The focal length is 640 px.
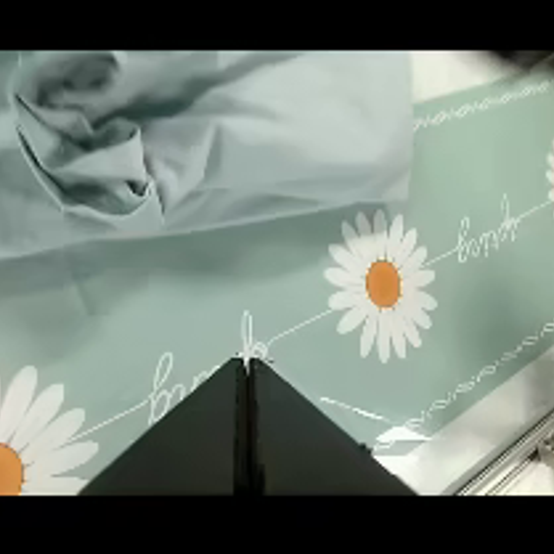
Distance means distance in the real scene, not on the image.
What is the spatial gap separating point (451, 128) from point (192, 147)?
280 mm

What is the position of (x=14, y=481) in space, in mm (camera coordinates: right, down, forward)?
(-140, 109, 334)

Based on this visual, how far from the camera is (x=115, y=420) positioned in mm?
368

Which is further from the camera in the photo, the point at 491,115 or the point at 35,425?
the point at 491,115

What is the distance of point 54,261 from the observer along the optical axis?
36.0 centimetres

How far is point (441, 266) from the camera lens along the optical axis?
546 mm

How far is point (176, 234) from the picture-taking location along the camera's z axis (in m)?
0.405

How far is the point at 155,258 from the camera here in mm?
395

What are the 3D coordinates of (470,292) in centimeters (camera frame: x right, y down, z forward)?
(16.9, 1.4, 56.4)

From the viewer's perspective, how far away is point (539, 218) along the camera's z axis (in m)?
0.634

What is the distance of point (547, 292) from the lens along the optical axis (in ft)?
2.061

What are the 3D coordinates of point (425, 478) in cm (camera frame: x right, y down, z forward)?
(11.8, 16.0, 50.7)

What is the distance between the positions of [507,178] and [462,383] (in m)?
0.204

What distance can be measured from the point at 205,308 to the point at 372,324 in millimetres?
145

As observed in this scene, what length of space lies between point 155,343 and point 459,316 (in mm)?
285

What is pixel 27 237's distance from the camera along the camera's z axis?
0.353 m

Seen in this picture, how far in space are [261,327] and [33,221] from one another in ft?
0.533

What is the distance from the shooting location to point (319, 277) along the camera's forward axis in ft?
1.535

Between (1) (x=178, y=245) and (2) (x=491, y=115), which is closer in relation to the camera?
(1) (x=178, y=245)

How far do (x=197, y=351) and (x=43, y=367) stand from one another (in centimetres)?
9.6

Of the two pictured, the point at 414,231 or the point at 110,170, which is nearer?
the point at 110,170
